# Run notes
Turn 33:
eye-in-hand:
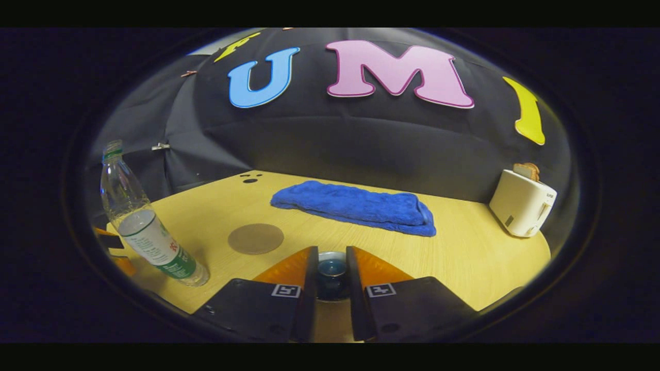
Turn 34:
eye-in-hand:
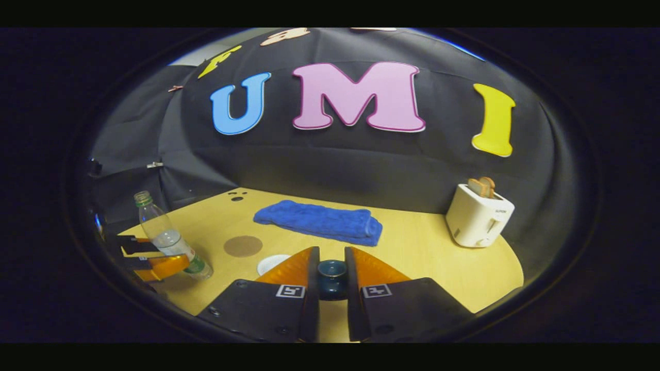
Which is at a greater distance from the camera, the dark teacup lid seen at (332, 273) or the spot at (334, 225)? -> The spot at (334, 225).
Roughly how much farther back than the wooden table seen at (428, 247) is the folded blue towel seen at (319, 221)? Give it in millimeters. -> 102 mm.
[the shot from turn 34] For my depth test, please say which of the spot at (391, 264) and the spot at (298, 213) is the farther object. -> The spot at (298, 213).
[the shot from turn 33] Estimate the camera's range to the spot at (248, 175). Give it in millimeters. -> 599 mm.
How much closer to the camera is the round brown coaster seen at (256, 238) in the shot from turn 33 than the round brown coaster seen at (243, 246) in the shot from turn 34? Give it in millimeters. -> 88 mm.
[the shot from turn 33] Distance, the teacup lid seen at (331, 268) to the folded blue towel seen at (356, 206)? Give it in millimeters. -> 246 mm.
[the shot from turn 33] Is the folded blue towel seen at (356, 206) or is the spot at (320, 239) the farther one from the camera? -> The folded blue towel seen at (356, 206).
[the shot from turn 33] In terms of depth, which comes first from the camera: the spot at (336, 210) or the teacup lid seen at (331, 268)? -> The teacup lid seen at (331, 268).
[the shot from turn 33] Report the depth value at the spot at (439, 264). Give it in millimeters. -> 194 mm.
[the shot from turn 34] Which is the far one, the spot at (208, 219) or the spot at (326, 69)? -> The spot at (208, 219).
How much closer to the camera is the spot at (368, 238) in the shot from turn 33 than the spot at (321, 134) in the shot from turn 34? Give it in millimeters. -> 192 mm.
